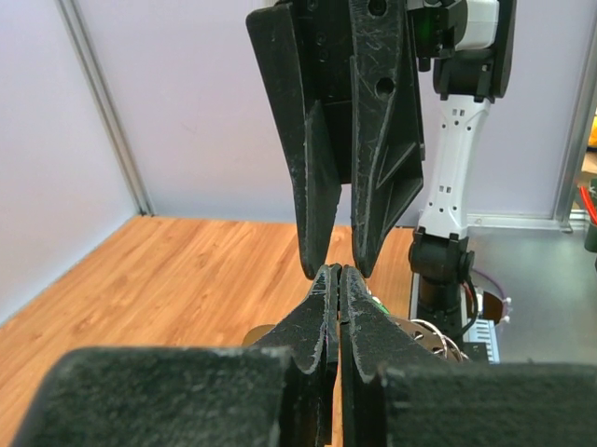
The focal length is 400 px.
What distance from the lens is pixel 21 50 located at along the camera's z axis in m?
0.81

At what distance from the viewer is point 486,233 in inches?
31.45

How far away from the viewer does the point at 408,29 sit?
0.17 meters

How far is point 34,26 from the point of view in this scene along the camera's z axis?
832 mm

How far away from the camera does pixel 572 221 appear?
787 mm

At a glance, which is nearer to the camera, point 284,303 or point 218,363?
point 218,363

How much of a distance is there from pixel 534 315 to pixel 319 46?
592 millimetres

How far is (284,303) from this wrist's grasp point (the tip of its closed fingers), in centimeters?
58.2

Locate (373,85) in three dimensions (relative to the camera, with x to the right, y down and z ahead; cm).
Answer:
(3.2, -5.9, 16.8)

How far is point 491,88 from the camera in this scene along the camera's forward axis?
1.605ft

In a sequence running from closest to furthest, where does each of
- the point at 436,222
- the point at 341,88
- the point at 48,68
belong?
the point at 341,88, the point at 436,222, the point at 48,68

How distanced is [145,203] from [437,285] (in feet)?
2.69

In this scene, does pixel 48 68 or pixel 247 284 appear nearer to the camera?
pixel 247 284

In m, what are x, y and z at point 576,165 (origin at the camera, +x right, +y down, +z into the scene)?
(0.548, -0.116, 0.738)

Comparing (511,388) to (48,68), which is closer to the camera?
(511,388)

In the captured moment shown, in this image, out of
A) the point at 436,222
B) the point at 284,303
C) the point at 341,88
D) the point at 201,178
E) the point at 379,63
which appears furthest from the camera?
the point at 201,178

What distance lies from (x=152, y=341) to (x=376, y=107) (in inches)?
24.47

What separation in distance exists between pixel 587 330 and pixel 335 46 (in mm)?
605

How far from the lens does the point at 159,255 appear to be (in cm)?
89.8

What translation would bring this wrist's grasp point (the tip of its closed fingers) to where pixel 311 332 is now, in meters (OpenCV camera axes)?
(-0.012, 0.005, -0.062)

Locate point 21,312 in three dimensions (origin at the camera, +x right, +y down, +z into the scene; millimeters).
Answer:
(-505, 164, 792)

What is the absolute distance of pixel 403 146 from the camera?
0.638 feet

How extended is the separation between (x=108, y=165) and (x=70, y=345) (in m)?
0.48

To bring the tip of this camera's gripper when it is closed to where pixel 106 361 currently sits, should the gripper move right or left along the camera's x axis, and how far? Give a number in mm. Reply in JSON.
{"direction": "left", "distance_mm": 31}

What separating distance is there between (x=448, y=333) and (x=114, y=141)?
0.88 meters

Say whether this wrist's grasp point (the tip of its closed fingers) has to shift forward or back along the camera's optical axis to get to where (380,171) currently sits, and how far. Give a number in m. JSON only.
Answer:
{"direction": "forward", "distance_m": 0.025}

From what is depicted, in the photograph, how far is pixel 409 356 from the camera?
0.241ft
